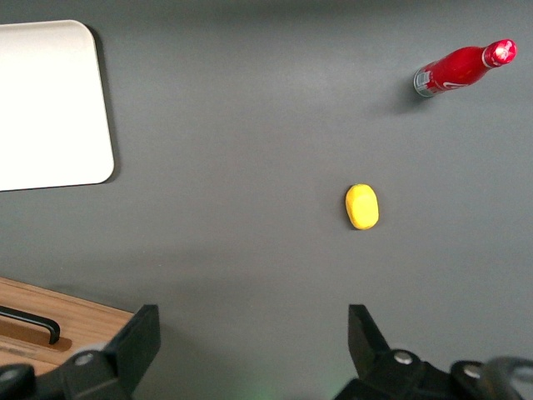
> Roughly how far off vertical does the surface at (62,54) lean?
88°
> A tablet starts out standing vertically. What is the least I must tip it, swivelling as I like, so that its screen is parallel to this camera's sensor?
81°
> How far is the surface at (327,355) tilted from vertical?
90°
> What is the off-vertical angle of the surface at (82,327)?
5°
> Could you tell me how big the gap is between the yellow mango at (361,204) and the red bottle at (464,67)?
171mm
